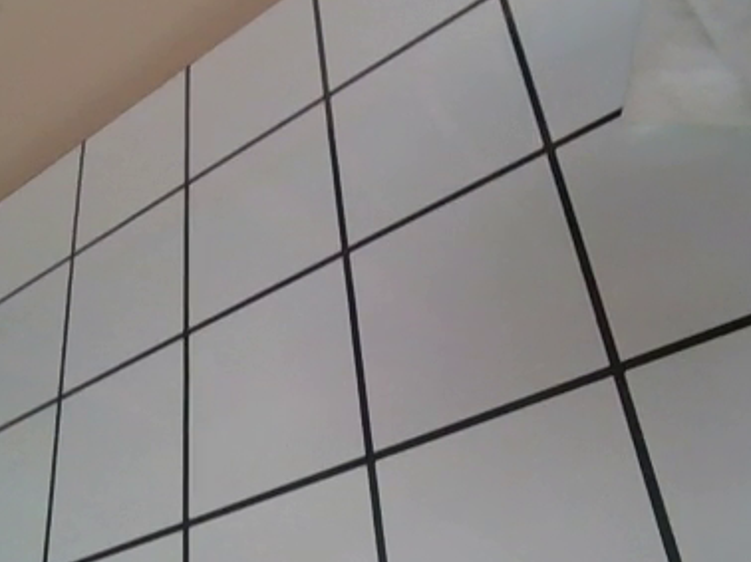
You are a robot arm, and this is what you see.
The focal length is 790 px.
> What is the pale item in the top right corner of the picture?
A white cloth or paper-like sheet
> how wide is the bare white tiles near (473, 324), more than 6 inches? Yes or no?
No.
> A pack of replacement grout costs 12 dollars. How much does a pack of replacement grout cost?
12 dollars
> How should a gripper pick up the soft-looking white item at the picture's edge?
Pinch it gently by an edge
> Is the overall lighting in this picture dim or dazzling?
Dim
